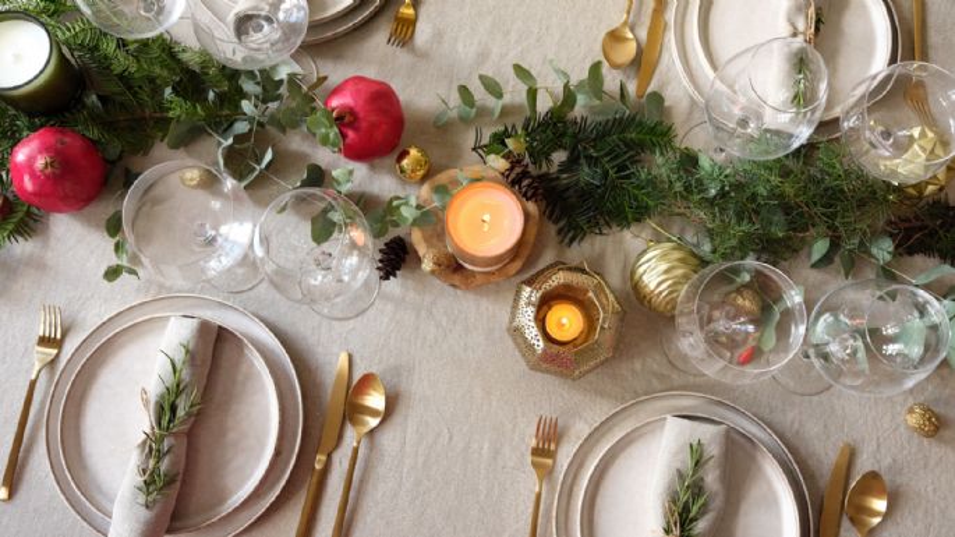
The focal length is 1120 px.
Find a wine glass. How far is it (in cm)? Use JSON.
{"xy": [877, 336], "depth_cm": 101.0}
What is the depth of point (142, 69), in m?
1.07
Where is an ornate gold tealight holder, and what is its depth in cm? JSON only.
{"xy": [565, 320], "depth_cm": 104.9}
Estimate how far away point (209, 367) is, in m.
1.06
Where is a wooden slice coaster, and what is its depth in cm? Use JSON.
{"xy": [438, 241], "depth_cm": 107.8}
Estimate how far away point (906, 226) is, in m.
1.06
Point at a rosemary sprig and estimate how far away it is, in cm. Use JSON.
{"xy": [163, 427], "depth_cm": 101.8}
